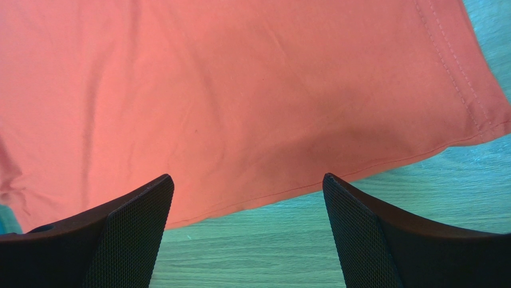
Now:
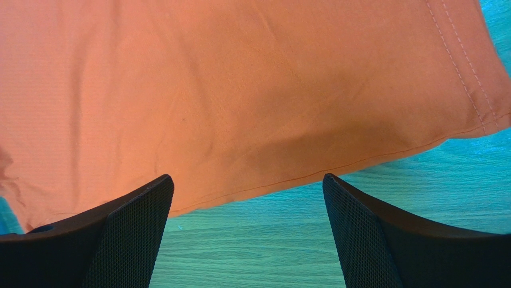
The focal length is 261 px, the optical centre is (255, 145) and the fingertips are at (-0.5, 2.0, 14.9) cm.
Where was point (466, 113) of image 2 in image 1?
[464, 122]
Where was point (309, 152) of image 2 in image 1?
[318, 160]
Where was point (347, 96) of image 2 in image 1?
[353, 108]
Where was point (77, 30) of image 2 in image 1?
[95, 48]
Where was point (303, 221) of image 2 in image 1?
[312, 228]
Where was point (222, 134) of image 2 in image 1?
[234, 145]
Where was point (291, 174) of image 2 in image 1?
[300, 182]
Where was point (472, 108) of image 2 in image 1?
[469, 118]
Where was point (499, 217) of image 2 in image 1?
[500, 221]
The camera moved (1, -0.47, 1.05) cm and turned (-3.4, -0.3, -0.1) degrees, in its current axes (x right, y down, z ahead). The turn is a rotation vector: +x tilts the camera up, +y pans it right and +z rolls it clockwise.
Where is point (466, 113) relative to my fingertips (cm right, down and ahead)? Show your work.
Match in image 1: (464, 122)
Lens distortion: small
Without the rotation = (464, 122) rotated by (3.4, 0.3, 0.1) degrees = (468, 107)
Shift in y = 107 − 113 = -6 px, too small to triangulate
Depth ≈ 14.6 cm
Right of the camera = (x − centre x) × depth ÷ focal length = (466 − 255) × 14.6 ÷ 261 = 11.8 cm
Down from the camera = (y − centre y) × depth ÷ focal length = (113 − 145) × 14.6 ÷ 261 = -1.8 cm
From the fingertips = (right, down, depth) − fingertips = (11.8, -1.8, 14.6) − (-0.5, 2.0, 14.9) = (12.3, -3.8, -0.3) cm
Is that point where the fingertips would close? no
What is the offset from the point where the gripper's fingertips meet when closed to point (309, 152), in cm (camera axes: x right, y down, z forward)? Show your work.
Match in image 1: (318, 160)
Lens distortion: small
Without the rotation = (318, 160) rotated by (3.4, 0.3, 0.1) degrees = (319, 145)
Shift in x = 319 − 309 = 10 px
Pixels from centre = 319 − 255 = 64 px
Depth = (focal length × move right − pixels from centre × move ahead) ÷ shift = (261 × 1 − 64 × 1.05) ÷ 10 = (261 − 67.2) ÷ 10 = 193.8 ÷ 10 = 19.4 cm
Right of the camera = (x − centre x) × depth ÷ focal length = (309 − 255) × 19.4 ÷ 261 = 4.0 cm
Down from the camera = (y − centre y) × depth ÷ focal length = (152 − 145) × 19.4 ÷ 261 = 0.5 cm
From the fingertips = (right, down, depth) − fingertips = (4.0, 0.5, 19.4) − (-0.5, 2.0, 14.9) = (4.5, -1.5, 4.5) cm
Is that point where the fingertips would close? no
